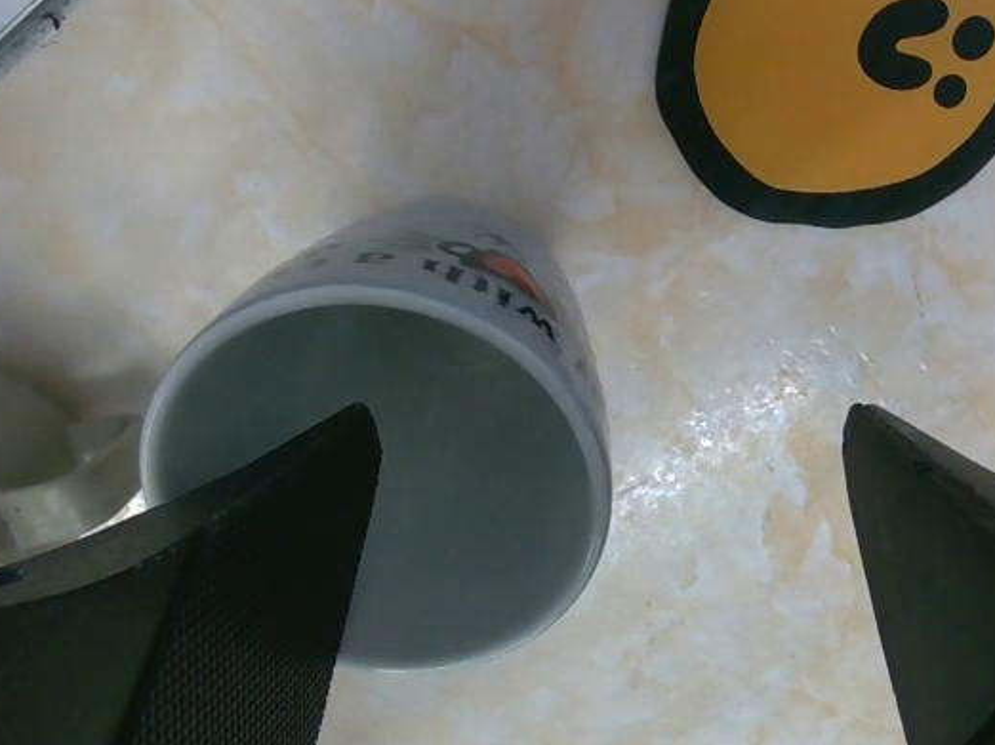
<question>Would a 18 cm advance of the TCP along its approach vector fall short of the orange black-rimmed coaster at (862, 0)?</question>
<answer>No</answer>
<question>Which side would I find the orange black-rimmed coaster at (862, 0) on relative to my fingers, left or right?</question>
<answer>Looks like right.</answer>
